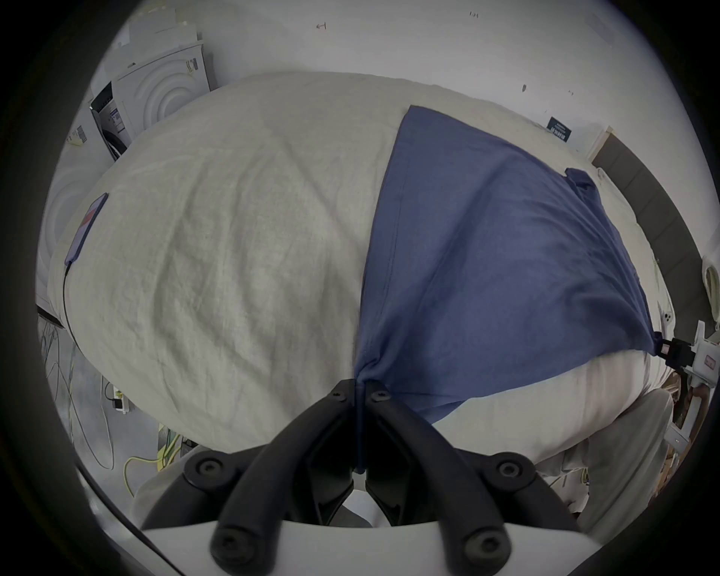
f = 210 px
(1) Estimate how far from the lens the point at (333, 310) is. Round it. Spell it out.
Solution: Fourteen centimetres.
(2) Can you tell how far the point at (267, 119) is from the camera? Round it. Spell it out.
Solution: Twenty-seven centimetres.
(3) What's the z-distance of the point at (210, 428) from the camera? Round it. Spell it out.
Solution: Ten centimetres.
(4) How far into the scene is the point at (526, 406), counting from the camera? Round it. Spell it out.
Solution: Thirteen centimetres.
